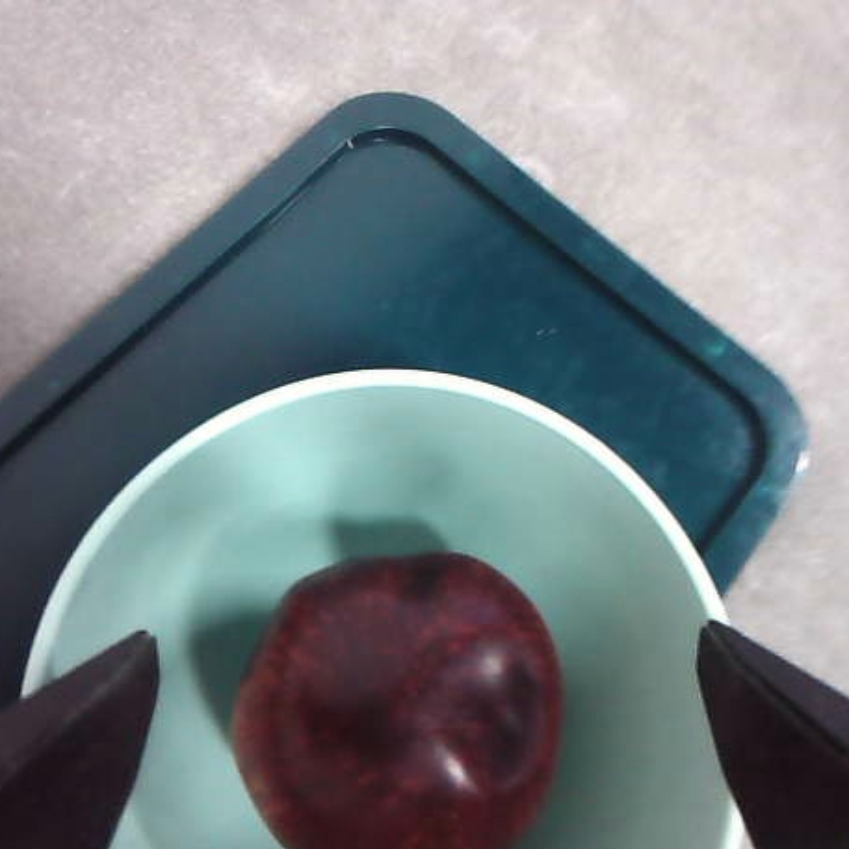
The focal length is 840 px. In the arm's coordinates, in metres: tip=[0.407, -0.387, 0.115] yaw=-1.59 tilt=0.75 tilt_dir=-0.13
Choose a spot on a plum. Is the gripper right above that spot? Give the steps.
Plum: pixel (400, 718)
Where the gripper would land: (428, 667)
Offset right in the picture ≈ -0.005 m
Offset up in the picture ≈ -0.008 m
Picture right, in the arm's axes = (cos(yaw), sin(yaw)) = (cos(-1.59), sin(-1.59)) = (-0.019, -1.000)
Picture up, in the arm's axes = (-sin(yaw), cos(yaw)) = (1.000, -0.019)
Move = offset right × picture right + offset up × picture up = -0.005 × (-0.019, -1.000) + (-0.008) × (1.000, -0.019) = (-0.008, 0.005) m
Target = tip + move = (0.407, -0.387) + (-0.008, 0.005) = (0.399, -0.382) m
Length of the move = √((-0.008)² + 0.005²) = 0.009 m
Lined up (within 0.02 m)? 0.009 < 0.02, so yes
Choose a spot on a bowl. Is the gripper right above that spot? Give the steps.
Bowl: pixel (381, 448)
Where the gripper would land: (428, 667)
Offset right in the picture ≈ -0.008 m
Offset up in the picture ≈ 0.049 m
Picture right, in the arm's axes = (cos(yaw), sin(yaw)) = (cos(-1.59), sin(-1.59)) = (-0.019, -1.000)
Picture up, in the arm's axes = (-sin(yaw), cos(yaw)) = (1.000, -0.019)
Move = offset right × picture right + offset up × picture up = -0.008 × (-0.019, -1.000) + 0.049 × (1.000, -0.019) = (0.049, 0.007) m
Target = tip + move = (0.407, -0.387) + (0.049, 0.007) = (0.456, -0.380) m
Length of the move = √(0.049² + 0.007²) = 0.049 m
Lined up (within 0.02 m)? 0.049 ≥ 0.02, so no
